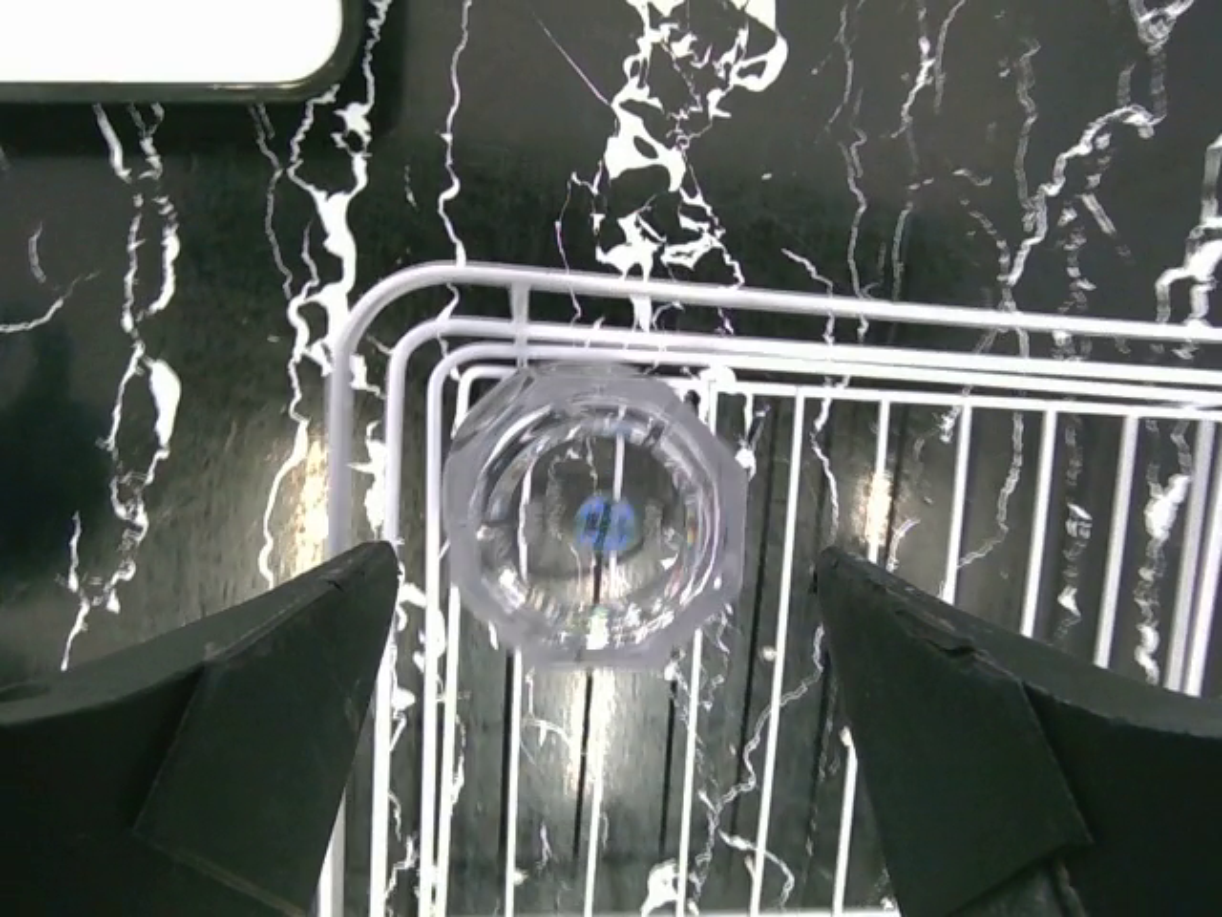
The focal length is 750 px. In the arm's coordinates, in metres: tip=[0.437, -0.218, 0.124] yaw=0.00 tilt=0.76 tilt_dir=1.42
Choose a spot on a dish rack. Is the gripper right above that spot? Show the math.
Dish rack: at (816, 373)
Where the gripper would land: (598, 551)
Error right in the picture ≈ 0.090 m
Error up in the picture ≈ 0.039 m
Picture right, in the arm's axes = (cos(yaw), sin(yaw)) = (cos(0.00), sin(0.00)) = (1.000, 0.000)
Picture up, in the arm's axes = (-sin(yaw), cos(yaw)) = (0.000, 1.000)
Move = error right * picture right + error up * picture up = 0.090 * (1.000, 0.000) + 0.039 * (0.000, 1.000) = (0.090, 0.039) m
Goal = tip + move = (0.437, -0.218) + (0.090, 0.039) = (0.527, -0.179) m
Length of the move = sqrt(0.090^2 + 0.039^2) = 0.098 m
Lined up (within 0.02 m)? 0.098 >= 0.02, so no
